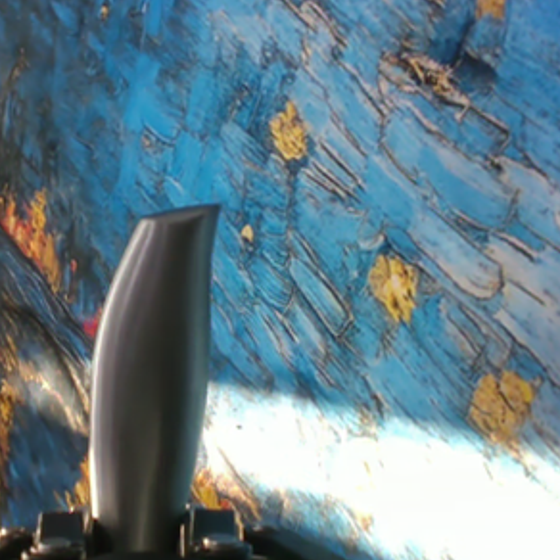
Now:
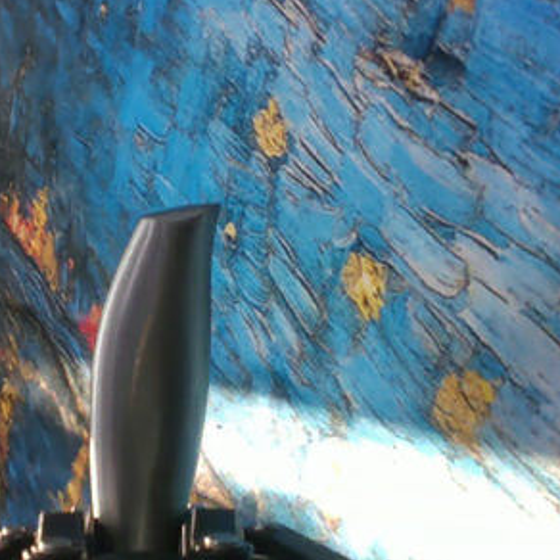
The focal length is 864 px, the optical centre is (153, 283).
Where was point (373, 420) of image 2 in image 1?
[405, 420]
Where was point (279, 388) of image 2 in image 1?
[303, 388]
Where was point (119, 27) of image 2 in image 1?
[122, 29]
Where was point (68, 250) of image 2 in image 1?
[70, 251]
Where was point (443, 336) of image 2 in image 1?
[479, 337]
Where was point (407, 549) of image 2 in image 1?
[444, 546]
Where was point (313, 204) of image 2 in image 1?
[336, 207]
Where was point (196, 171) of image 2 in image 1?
[209, 174]
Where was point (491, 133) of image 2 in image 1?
[525, 138]
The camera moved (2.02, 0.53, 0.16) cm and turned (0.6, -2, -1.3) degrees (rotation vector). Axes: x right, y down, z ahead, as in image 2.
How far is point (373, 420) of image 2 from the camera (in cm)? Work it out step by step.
Same point in image 1: (405, 420)
Lens distortion: small
With the camera's turn undone = (405, 420) rotated by (-0.6, 2, 1.3) degrees = (435, 437)
Disparity in x = 435 - 373 = 62 px
Pixels from centre = 435 - 153 = 282 px
Depth = (focal length · move right - pixels from centre · move ahead) / disparity = (864 · 2.02 - 282 · 0.16) / 62 = (1745.28 - 45.12) / 62 = 1700.16 / 62 = 27.4 cm
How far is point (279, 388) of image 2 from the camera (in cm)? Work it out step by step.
Same point in image 1: (303, 388)
Lens distortion: small
With the camera's turn undone = (303, 388) rotated by (-0.6, 2, 1.3) degrees = (332, 402)
Disparity in x = 332 - 279 = 53 px
Pixels from centre = 332 - 153 = 179 px
Depth = (focal length · move right - pixels from centre · move ahead) / disparity = (864 · 2.02 - 179 · 0.16) / 53 = (1745.28 - 28.64) / 53 = 1716.64 / 53 = 32.4 cm
